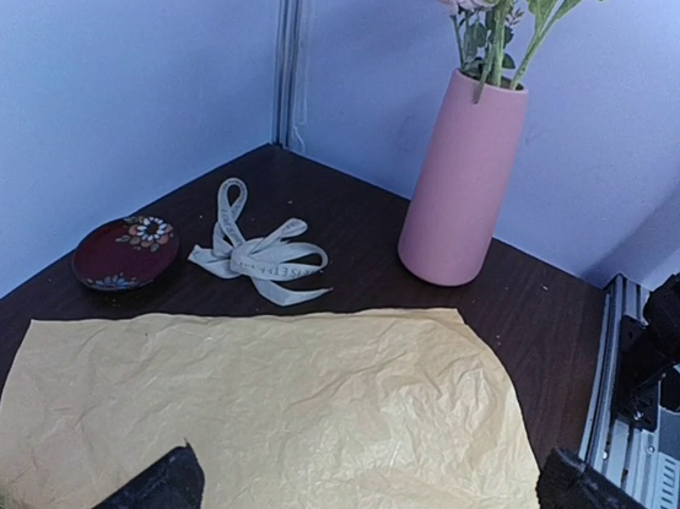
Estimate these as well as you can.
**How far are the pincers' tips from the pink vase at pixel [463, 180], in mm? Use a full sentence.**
The straight-line distance between the gripper tips and the pink vase at pixel [463, 180] is 404 mm.

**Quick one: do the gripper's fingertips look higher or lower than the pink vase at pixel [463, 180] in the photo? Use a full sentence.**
In the photo, the gripper's fingertips appear lower than the pink vase at pixel [463, 180].

